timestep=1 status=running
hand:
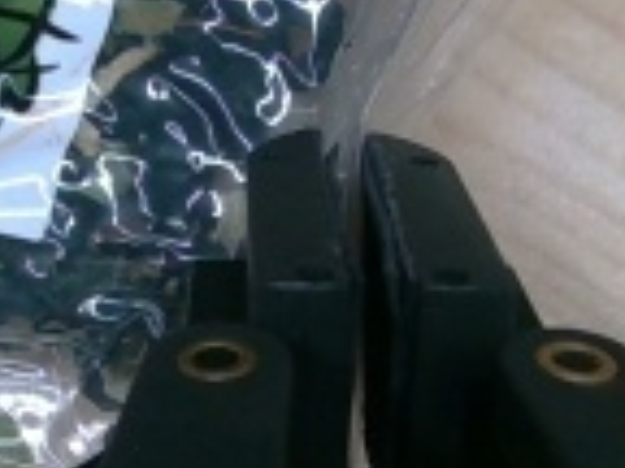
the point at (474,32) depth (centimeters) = 15.3
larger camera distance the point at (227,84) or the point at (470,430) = point at (227,84)
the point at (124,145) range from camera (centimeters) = 12.8
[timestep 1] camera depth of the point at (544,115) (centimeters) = 15.1
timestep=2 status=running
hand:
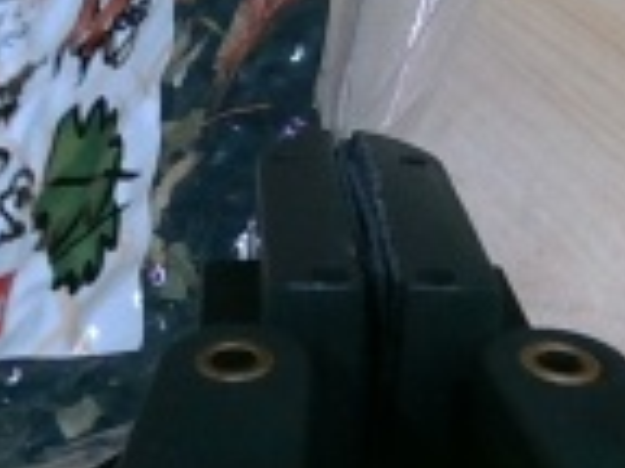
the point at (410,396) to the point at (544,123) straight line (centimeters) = 19.9
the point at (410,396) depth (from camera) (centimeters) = 8.2
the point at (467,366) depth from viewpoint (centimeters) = 8.1
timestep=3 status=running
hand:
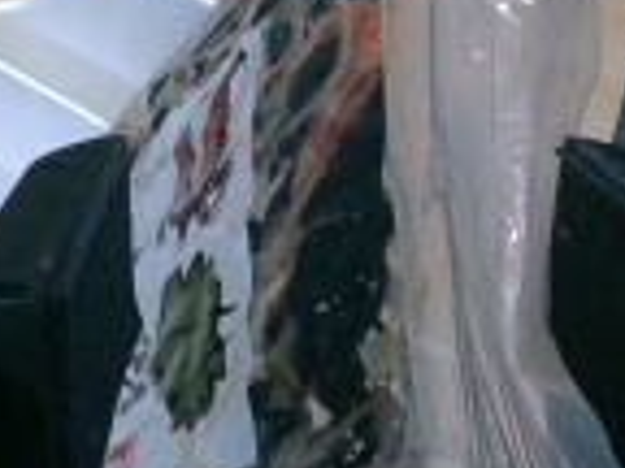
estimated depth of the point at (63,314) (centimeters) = 7.3
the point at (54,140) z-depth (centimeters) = 29.8
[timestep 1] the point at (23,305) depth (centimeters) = 12.8
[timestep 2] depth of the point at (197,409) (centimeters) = 6.8
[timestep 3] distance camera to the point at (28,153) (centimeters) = 31.3
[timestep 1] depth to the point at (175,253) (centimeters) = 12.4
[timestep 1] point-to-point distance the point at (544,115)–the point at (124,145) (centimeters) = 6.7
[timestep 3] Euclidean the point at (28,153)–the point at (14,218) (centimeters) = 24.2
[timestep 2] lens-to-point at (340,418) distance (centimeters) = 8.3
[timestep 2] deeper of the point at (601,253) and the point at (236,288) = point at (601,253)
